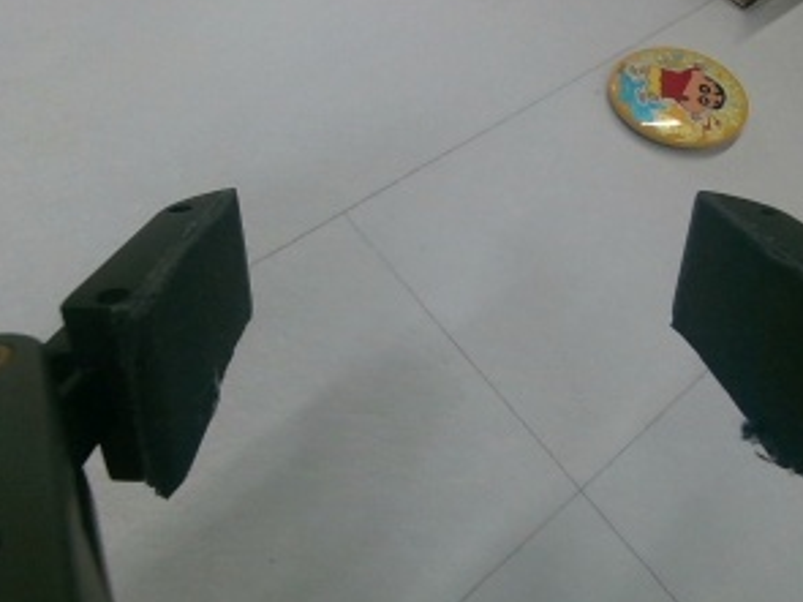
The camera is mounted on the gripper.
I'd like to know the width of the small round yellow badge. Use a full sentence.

The real-world width of the small round yellow badge is close to 0.043 m.

